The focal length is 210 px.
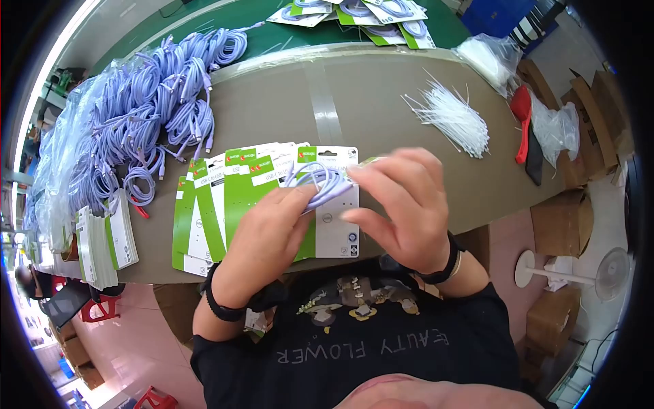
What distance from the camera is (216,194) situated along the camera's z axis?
0.330m

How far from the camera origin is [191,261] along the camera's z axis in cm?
32.3

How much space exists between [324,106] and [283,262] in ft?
0.934

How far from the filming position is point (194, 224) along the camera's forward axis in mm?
326

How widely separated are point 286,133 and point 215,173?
0.146m

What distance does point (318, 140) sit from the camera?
1.119 ft

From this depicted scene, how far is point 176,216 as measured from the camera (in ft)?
1.077

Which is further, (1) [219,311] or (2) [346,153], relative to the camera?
(2) [346,153]

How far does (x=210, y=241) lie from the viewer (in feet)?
1.055

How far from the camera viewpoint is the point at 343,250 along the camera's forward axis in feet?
1.062

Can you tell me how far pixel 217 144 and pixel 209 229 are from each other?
7.78 inches

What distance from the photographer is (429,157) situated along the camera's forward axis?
0.496 feet

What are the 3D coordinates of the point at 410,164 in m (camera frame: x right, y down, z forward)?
(0.067, -0.034, 0.147)

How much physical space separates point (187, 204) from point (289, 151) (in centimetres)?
21.2

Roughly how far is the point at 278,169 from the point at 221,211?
0.123 m

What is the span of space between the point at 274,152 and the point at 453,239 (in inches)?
11.65

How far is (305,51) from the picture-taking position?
0.360 m

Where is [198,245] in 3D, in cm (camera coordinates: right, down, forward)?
(-22.1, 6.7, 32.4)

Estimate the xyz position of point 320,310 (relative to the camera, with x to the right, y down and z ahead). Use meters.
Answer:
(-0.001, 0.144, 0.270)
